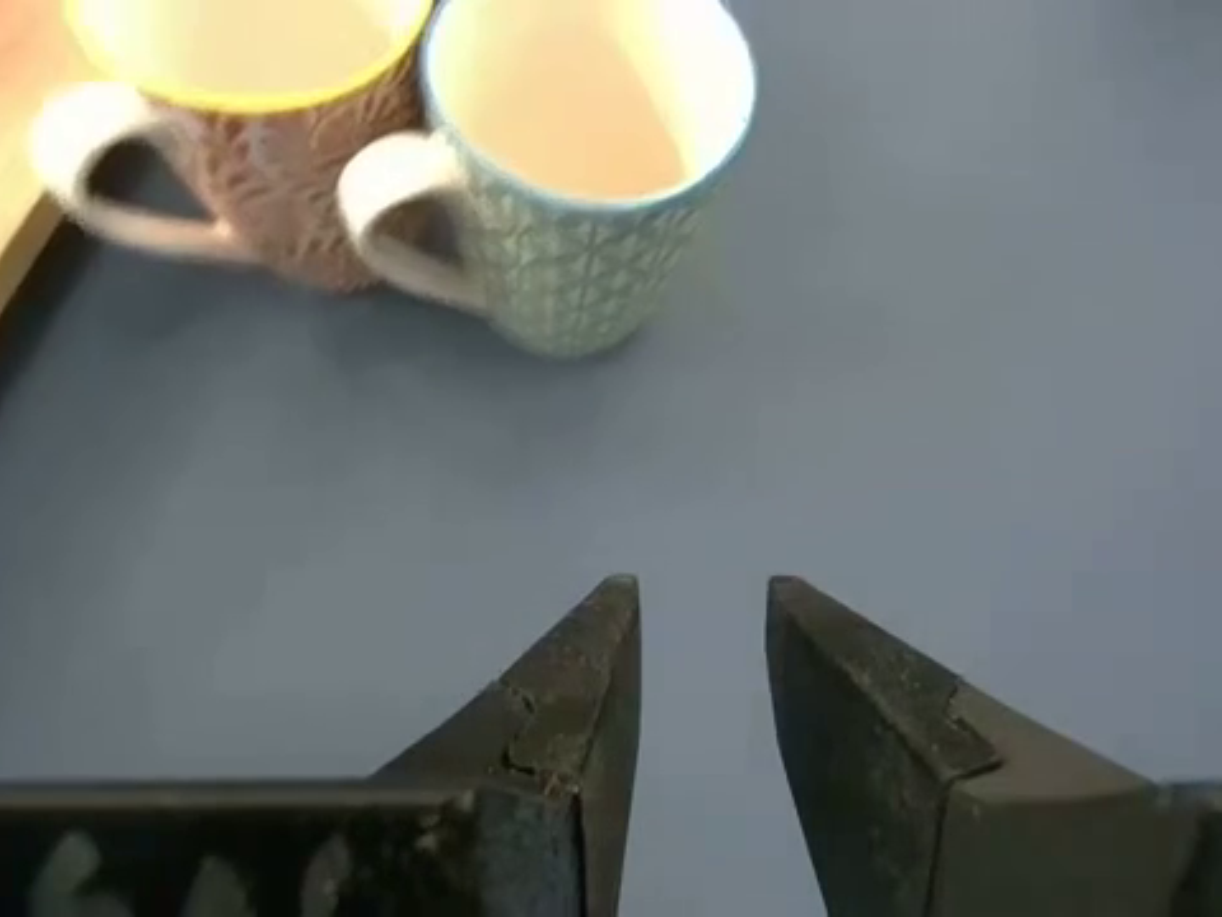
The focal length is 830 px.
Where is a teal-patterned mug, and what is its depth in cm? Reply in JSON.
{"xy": [586, 92], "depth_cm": 24.5}
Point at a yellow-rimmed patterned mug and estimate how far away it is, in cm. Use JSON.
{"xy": [192, 100], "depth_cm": 19.3}
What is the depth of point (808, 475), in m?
0.301
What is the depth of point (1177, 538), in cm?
31.5
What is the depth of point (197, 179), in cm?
23.0
